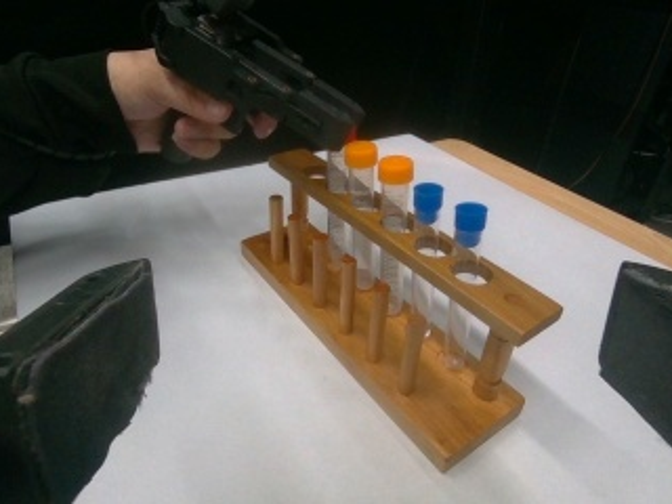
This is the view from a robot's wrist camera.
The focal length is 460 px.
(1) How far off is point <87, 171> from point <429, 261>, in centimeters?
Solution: 26.4 cm.
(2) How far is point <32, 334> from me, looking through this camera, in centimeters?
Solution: 6.1 cm.
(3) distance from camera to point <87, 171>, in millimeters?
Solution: 341 mm.
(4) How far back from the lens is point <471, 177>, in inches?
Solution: 21.8 in.
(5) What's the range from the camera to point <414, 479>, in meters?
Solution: 0.240 m.
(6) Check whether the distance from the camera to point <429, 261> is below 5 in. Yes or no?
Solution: No.
